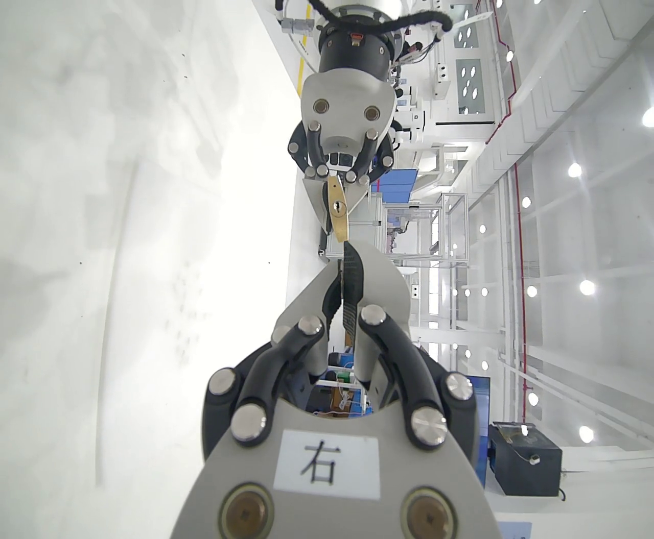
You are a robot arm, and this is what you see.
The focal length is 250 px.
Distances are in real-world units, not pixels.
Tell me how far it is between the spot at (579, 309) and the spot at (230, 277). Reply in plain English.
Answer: In the real scene, the spot at (579, 309) and the spot at (230, 277) are separated by 16 feet, point to point.
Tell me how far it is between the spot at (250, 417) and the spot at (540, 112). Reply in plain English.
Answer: In the real scene, the spot at (250, 417) and the spot at (540, 112) are separated by 19 feet, point to point.
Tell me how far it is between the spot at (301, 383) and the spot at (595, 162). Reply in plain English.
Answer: In the real scene, the spot at (301, 383) and the spot at (595, 162) are separated by 17 feet, point to point.
